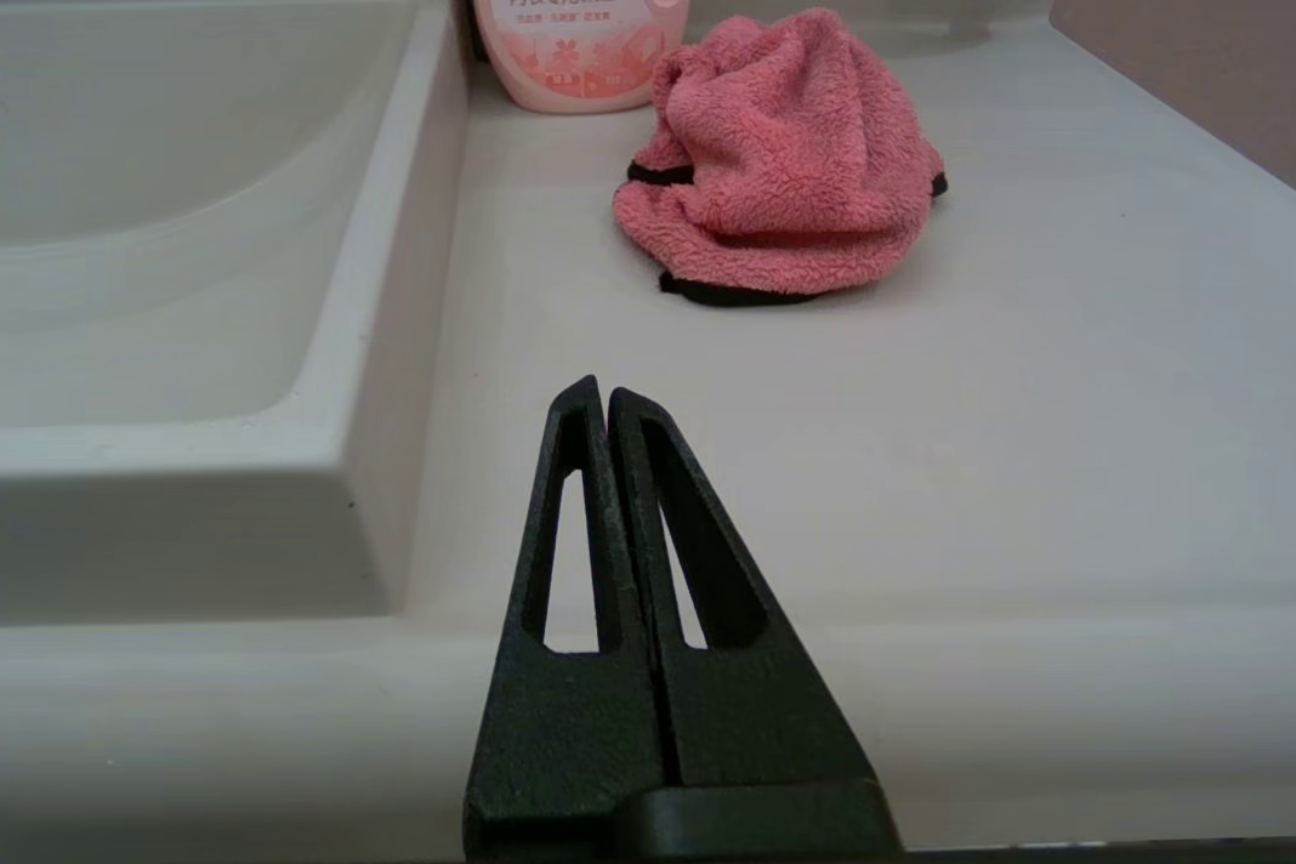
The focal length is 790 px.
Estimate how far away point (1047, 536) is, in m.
0.22
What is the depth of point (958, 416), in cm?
25.6
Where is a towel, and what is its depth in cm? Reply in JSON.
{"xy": [783, 157], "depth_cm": 28.1}
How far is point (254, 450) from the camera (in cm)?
17.9
